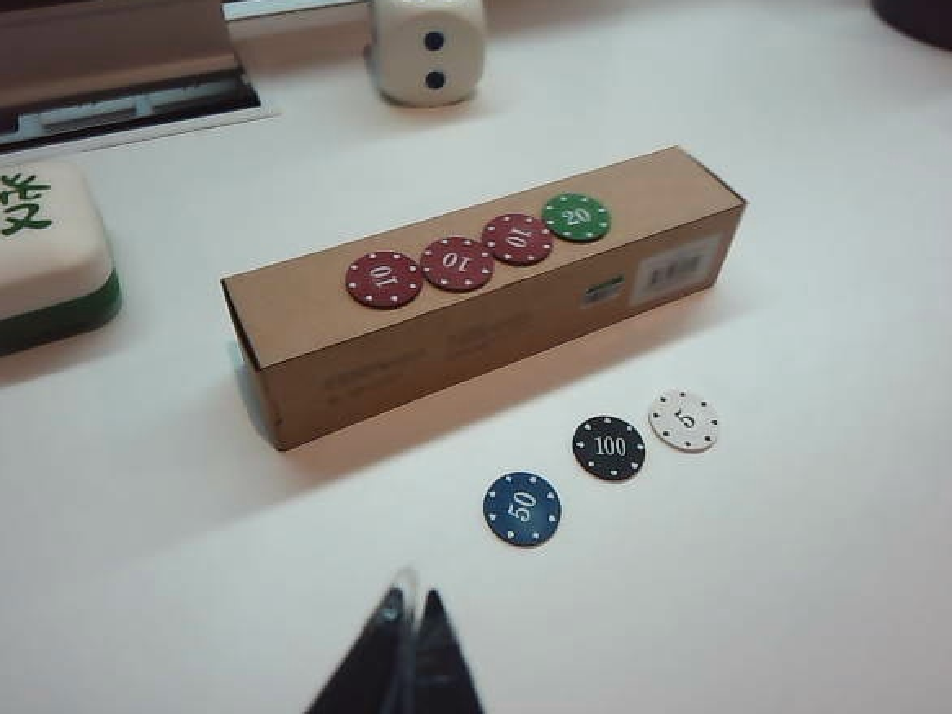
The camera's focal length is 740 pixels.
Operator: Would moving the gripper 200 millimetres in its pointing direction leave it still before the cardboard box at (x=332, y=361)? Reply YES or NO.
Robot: YES.
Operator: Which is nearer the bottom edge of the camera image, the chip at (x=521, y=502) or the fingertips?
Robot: The fingertips.
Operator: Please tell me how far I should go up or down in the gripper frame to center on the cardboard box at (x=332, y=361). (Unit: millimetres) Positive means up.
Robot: -109
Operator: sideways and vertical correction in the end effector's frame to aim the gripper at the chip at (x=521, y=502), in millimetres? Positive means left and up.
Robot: -27, -182
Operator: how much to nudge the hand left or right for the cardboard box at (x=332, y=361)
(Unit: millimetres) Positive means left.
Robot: 65
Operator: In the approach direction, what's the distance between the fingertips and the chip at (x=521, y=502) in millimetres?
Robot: 221
